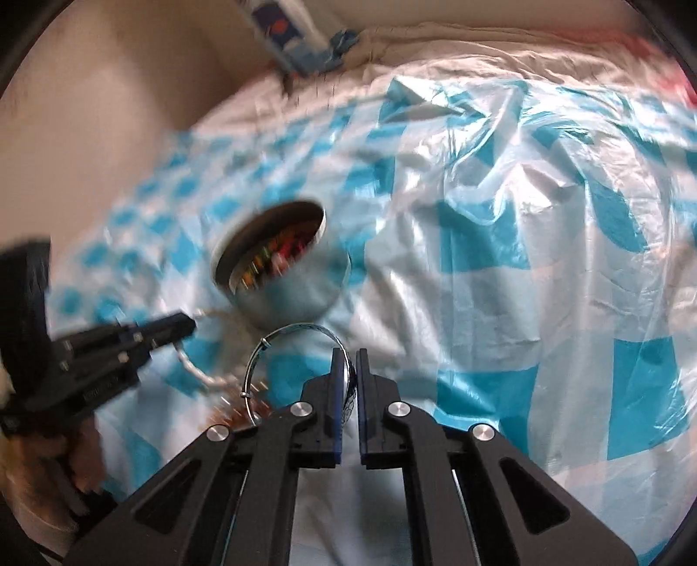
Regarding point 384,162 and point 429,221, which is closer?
point 429,221

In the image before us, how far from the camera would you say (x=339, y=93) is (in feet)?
1.744

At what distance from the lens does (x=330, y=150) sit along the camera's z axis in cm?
34.1

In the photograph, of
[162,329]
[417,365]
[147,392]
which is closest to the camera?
[417,365]

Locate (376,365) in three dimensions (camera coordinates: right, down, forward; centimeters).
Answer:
(1.4, 3.9, 14.0)

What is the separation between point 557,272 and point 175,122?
1184 millimetres

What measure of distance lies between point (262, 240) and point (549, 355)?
0.223 m

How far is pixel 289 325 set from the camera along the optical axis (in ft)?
0.600

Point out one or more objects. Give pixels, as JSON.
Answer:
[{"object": "silver bangle", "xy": [296, 335]}]

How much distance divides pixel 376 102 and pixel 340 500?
0.534 metres

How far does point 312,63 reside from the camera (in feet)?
2.087

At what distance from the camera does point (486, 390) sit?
111 mm

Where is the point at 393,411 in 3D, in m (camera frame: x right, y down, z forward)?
(0.013, 0.037, 0.077)

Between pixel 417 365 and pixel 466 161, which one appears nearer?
pixel 417 365

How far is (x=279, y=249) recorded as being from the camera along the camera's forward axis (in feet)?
0.688

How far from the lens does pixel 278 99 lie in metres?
0.641

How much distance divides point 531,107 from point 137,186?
2.645 ft

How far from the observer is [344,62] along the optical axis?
67.1 centimetres
